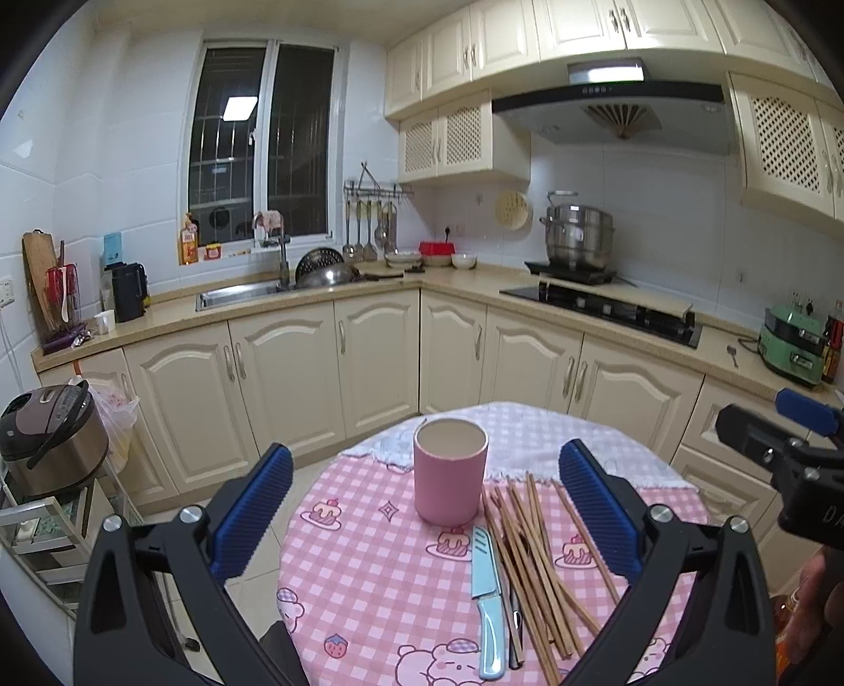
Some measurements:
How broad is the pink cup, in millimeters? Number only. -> 77
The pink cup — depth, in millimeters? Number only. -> 316
